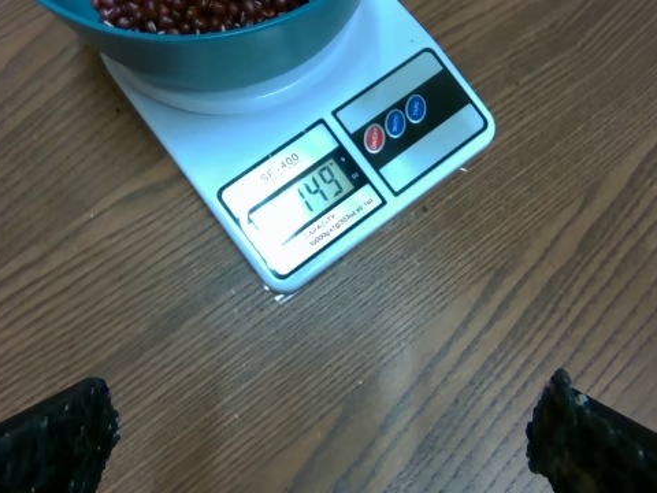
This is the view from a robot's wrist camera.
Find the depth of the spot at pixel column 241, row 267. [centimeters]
23.5 centimeters.
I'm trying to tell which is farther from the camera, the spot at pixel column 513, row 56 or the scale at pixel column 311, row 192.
The spot at pixel column 513, row 56.
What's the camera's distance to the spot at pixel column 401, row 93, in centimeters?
23.8 centimeters.
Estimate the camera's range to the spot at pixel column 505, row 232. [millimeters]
243 millimeters.
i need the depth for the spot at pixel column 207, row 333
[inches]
8.9 inches.
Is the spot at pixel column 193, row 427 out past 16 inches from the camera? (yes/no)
No.
